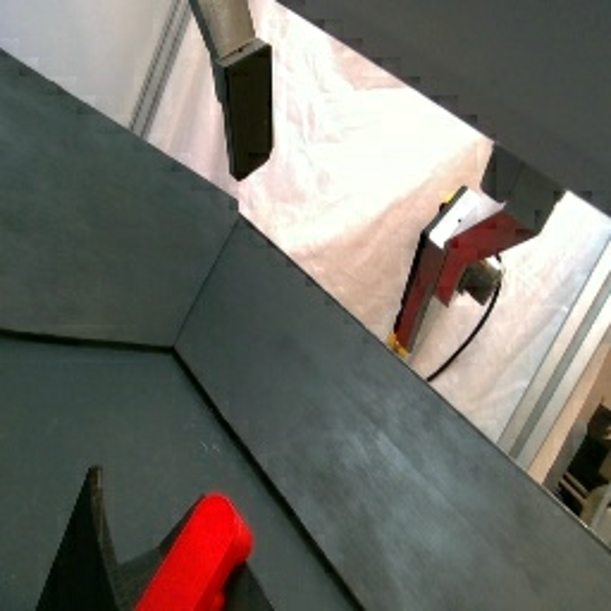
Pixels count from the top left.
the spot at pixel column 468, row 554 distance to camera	352 millimetres
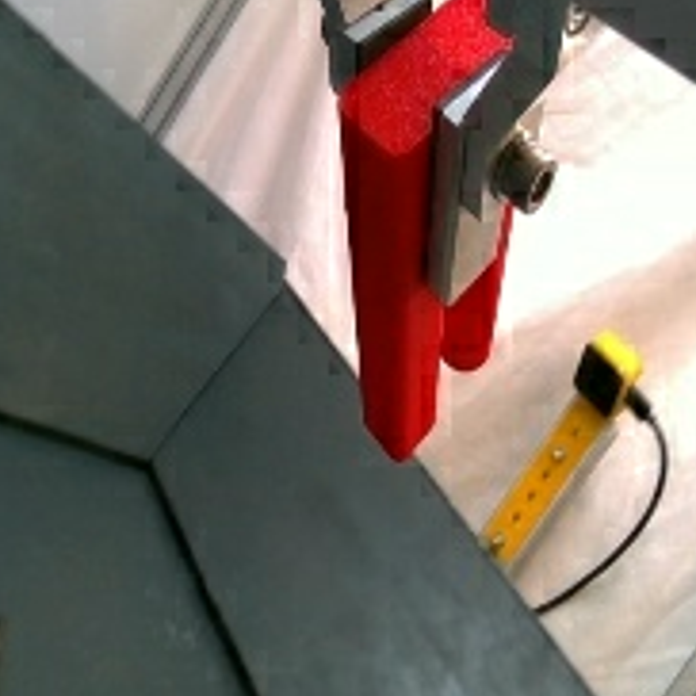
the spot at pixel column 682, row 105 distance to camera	615 millimetres
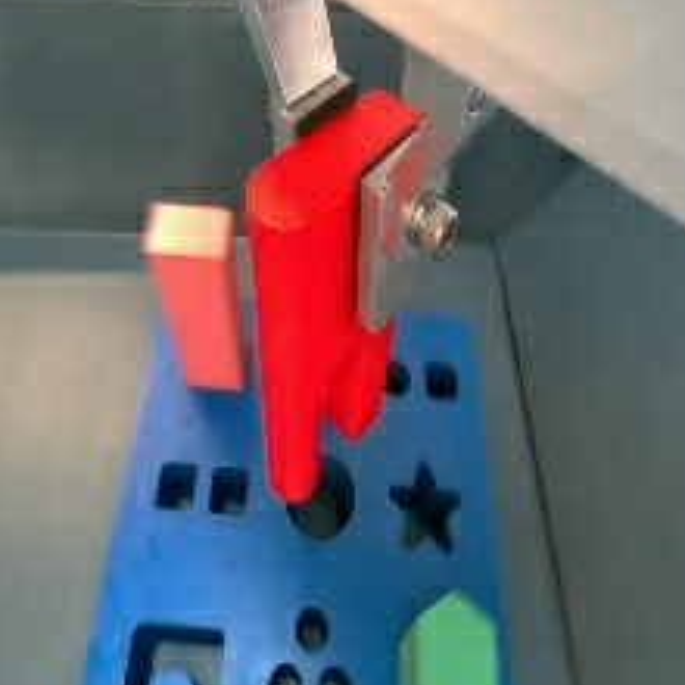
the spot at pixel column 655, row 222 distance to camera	354 millimetres
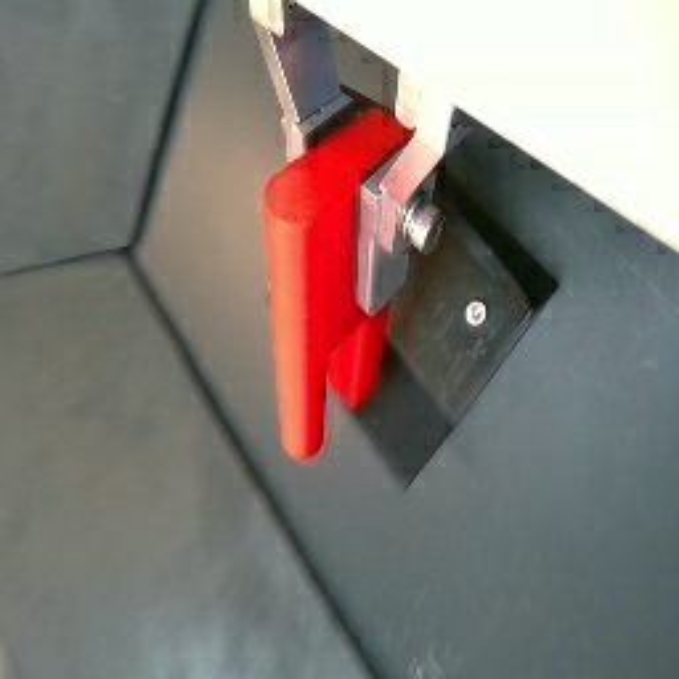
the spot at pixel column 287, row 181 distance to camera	118 millimetres
